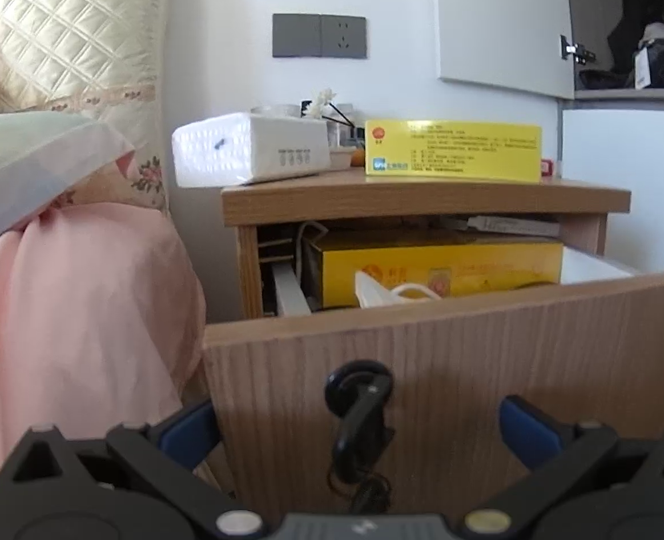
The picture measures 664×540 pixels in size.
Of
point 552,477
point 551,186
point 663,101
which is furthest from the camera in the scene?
point 663,101

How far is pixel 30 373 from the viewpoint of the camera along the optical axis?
13.5 cm

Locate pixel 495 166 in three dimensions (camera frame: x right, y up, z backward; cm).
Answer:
(14.1, 9.3, -34.3)

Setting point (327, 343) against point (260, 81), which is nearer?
point (327, 343)

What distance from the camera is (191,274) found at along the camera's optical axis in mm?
501

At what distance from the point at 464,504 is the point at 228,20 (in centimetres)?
75.5

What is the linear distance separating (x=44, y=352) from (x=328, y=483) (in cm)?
13.5

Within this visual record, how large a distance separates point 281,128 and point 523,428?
1.007 feet

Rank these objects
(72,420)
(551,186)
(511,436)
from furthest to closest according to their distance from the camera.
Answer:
1. (551,186)
2. (72,420)
3. (511,436)

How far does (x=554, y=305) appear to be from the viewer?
13.2 cm

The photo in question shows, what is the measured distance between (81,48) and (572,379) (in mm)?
664

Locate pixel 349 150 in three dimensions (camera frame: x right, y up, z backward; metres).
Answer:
(0.019, 0.146, -0.504)

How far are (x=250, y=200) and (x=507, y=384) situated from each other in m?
0.211

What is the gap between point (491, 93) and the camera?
773 millimetres

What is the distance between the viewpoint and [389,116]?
2.442 feet

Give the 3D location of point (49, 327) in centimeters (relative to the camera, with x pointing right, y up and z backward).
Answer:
(-13.9, -2.5, -17.2)

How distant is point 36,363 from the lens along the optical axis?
14.3 cm

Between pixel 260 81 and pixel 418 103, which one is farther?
pixel 418 103

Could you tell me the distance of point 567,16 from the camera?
72.8cm

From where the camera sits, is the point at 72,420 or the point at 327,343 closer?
the point at 327,343

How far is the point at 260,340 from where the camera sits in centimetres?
11.7

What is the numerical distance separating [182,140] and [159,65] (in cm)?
31.2

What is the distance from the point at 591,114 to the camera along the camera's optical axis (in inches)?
28.56
